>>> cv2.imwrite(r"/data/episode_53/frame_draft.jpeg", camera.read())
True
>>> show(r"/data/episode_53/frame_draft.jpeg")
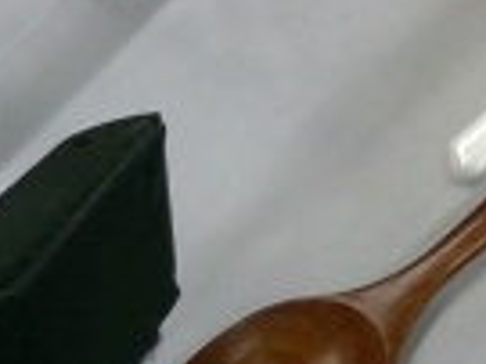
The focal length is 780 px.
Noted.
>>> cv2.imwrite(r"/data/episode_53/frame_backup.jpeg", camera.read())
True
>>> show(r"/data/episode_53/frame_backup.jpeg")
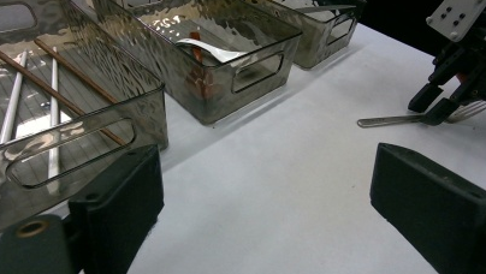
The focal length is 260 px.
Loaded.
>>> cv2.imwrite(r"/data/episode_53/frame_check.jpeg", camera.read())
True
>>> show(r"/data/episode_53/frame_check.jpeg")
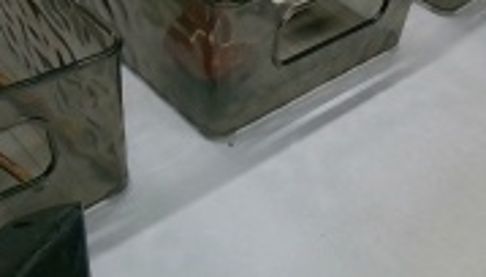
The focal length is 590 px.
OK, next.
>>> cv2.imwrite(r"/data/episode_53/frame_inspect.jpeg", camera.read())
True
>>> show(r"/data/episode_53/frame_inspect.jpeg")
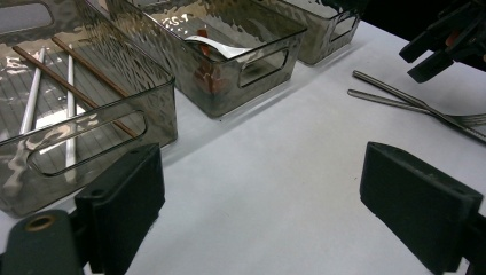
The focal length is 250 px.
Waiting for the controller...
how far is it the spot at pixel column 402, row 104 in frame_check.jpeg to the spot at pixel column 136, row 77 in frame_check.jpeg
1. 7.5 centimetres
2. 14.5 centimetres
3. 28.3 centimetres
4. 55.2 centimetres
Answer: 2.
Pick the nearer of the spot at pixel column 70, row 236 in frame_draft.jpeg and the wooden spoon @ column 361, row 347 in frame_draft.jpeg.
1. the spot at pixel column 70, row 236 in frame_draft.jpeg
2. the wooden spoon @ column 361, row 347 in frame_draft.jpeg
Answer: 1.
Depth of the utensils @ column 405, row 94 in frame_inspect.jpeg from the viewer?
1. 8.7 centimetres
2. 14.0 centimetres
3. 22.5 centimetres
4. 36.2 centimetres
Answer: 4.
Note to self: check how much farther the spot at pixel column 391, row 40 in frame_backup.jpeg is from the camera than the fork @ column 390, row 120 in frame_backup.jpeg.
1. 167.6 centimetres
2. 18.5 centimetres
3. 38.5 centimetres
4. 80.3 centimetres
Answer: 2.
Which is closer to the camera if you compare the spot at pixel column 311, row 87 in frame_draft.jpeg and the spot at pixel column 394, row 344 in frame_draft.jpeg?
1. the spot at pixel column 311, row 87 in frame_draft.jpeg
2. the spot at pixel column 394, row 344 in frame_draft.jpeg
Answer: 2.
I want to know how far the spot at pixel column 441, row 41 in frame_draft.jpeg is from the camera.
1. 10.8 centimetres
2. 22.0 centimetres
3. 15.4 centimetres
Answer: 2.
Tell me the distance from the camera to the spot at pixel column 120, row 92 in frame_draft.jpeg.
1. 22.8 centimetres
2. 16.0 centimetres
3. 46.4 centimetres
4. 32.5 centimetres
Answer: 1.
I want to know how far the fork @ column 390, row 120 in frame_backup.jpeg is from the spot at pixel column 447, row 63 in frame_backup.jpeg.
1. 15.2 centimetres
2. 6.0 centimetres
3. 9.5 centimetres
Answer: 3.
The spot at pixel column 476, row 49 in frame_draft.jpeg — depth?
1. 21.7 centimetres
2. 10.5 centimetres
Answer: 1.
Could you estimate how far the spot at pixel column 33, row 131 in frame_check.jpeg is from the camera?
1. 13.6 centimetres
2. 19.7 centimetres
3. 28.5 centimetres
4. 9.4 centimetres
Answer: 3.
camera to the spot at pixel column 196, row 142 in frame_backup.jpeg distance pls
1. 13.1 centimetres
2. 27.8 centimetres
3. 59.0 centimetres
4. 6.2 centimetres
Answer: 2.
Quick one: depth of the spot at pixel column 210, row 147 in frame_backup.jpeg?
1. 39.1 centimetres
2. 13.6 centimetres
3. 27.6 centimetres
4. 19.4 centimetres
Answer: 3.
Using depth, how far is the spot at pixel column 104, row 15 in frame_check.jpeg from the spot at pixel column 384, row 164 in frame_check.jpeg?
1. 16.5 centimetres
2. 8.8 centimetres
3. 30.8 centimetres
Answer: 1.
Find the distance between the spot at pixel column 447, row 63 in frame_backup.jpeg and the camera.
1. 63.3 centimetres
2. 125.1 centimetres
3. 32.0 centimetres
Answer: 3.
